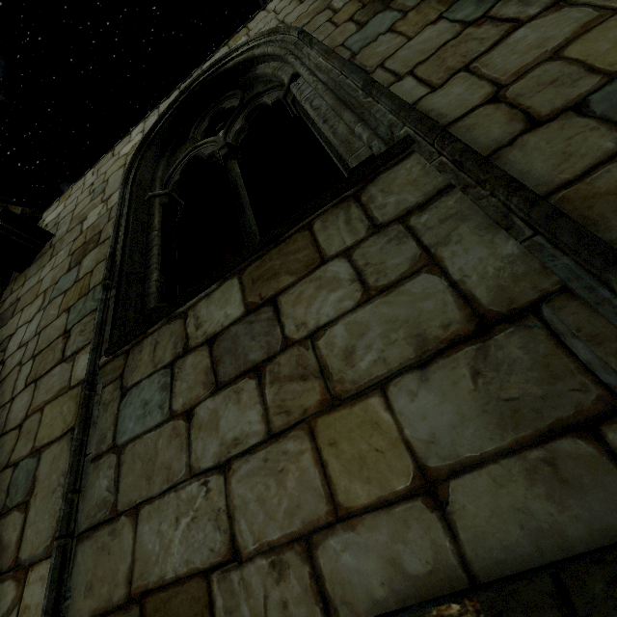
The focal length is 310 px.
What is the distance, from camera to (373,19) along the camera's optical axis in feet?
8.46

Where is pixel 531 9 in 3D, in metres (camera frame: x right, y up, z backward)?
(1.22, 1.63, -1.68)

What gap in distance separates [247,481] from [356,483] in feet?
1.57

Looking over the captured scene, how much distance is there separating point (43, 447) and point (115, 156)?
4.56 metres

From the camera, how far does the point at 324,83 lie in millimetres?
2562

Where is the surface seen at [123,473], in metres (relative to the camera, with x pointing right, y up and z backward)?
(-0.99, -0.88, -1.65)

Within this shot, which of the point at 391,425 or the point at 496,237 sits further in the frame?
the point at 496,237

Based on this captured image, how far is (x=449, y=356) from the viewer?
110 cm

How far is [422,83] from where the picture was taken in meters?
1.88

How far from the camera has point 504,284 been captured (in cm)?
112

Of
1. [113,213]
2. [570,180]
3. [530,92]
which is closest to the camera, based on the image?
[570,180]

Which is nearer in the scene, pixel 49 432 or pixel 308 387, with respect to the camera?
pixel 308 387

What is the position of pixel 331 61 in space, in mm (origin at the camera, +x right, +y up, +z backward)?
(186, 2029, -2531)

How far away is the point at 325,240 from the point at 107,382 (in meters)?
1.77

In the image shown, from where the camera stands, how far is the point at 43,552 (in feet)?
5.49

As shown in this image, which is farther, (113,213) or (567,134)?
(113,213)

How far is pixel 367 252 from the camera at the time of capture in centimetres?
150

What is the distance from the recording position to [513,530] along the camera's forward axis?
0.83m

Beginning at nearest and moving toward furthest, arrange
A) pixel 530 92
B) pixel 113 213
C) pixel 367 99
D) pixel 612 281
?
1. pixel 612 281
2. pixel 530 92
3. pixel 367 99
4. pixel 113 213

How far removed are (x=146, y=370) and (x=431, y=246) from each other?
181cm

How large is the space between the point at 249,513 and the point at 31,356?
9.94 feet

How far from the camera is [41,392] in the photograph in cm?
254

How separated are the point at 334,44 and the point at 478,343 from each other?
9.83 feet
